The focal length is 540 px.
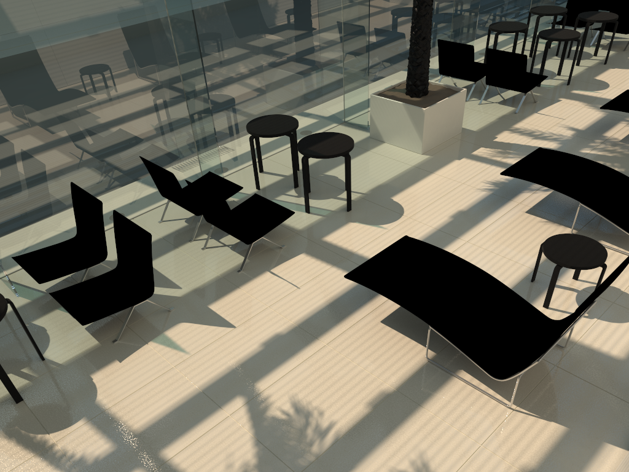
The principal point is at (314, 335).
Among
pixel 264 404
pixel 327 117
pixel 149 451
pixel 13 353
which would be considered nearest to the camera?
pixel 149 451

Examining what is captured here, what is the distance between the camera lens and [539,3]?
36.1 feet

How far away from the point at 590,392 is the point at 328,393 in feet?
7.00

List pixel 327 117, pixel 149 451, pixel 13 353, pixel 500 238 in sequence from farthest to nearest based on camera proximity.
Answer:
pixel 327 117 > pixel 500 238 > pixel 13 353 > pixel 149 451

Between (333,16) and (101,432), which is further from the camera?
(333,16)

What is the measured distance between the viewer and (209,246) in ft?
20.6

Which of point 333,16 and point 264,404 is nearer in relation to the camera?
point 264,404

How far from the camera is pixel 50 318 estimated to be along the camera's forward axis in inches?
215

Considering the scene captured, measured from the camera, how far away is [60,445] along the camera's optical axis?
426cm

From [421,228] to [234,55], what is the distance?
129 inches

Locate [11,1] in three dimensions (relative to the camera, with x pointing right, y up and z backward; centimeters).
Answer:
(-281, 310, -497)

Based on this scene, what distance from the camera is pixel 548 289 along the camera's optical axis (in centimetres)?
502

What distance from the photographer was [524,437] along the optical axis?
4072 mm

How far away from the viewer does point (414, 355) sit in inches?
188

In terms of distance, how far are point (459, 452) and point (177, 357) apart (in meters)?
2.60

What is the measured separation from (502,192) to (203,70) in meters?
3.92

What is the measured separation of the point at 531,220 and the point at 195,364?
424 centimetres

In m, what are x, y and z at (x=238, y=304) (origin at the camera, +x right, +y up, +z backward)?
(-0.78, 0.32, -5.46)

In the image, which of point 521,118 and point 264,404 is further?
point 521,118

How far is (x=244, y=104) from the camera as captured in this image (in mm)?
7281

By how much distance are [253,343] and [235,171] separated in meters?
3.66

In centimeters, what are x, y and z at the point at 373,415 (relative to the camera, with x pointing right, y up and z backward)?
(47, -64, -431)

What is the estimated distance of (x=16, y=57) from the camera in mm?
5192
